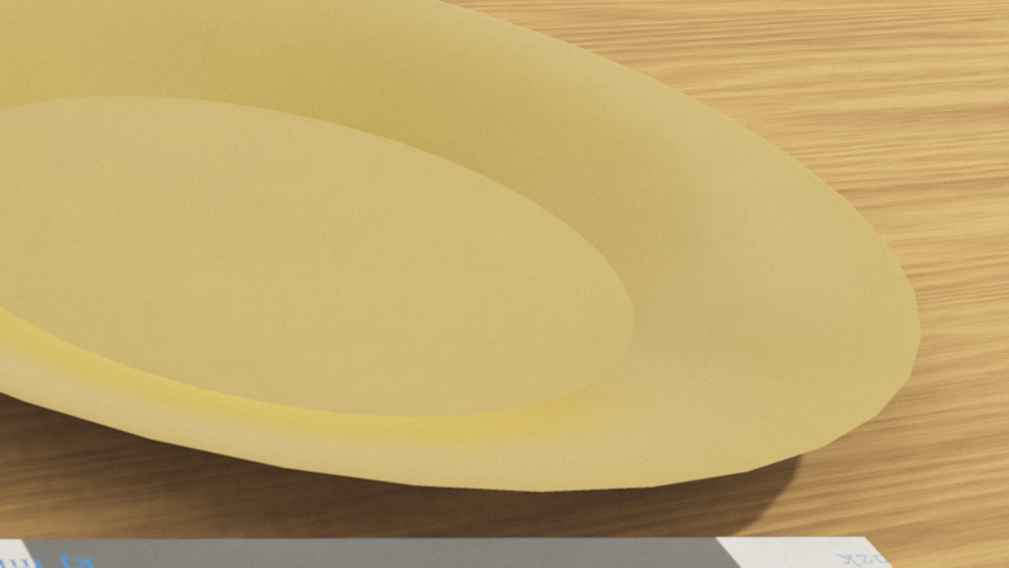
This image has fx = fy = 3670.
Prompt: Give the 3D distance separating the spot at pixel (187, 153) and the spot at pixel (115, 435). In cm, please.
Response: 10.9

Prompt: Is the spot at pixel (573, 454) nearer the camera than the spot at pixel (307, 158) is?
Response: yes

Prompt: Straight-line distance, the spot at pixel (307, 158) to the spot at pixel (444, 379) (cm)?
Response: 8.7

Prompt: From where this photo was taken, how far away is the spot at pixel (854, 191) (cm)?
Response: 72.4

